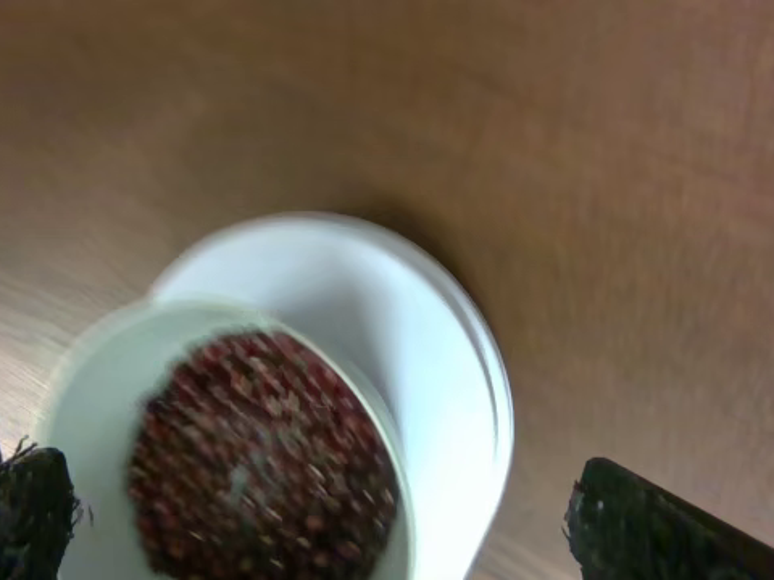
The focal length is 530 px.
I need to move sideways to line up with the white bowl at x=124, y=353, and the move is three inches left.
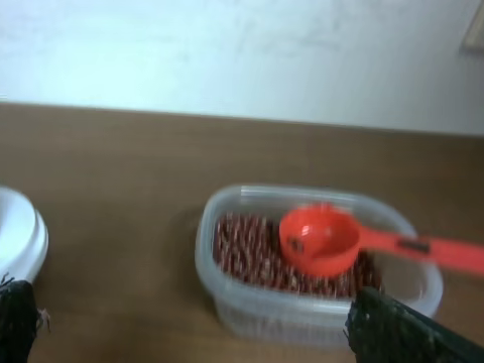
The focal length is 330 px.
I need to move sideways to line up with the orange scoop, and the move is four inches right.
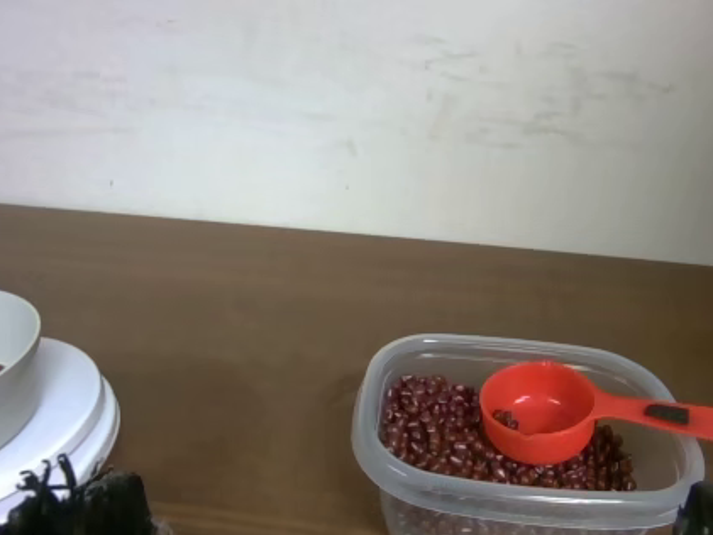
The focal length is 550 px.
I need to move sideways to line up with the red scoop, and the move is three inches right.
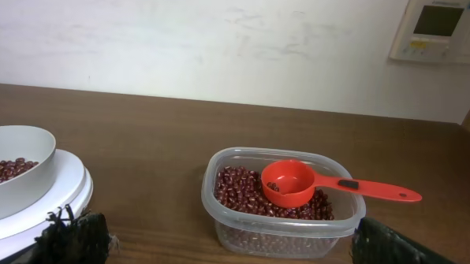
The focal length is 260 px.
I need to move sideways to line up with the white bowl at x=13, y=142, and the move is ten inches left.
